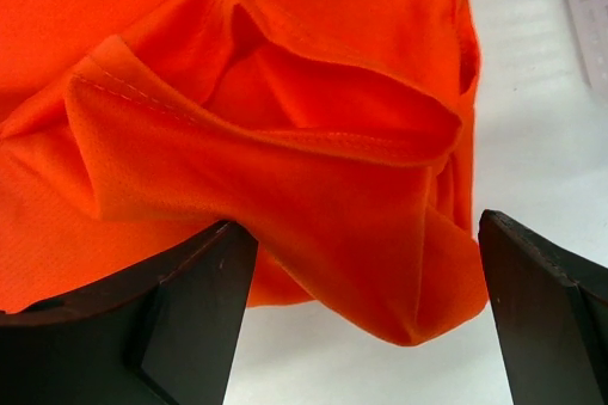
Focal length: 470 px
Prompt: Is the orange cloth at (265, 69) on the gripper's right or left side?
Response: Left, as far as I can tell.

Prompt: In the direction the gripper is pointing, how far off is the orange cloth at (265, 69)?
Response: 5.8 centimeters more.

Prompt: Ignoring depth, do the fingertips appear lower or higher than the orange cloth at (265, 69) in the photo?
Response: The fingertips are lower in the photo.

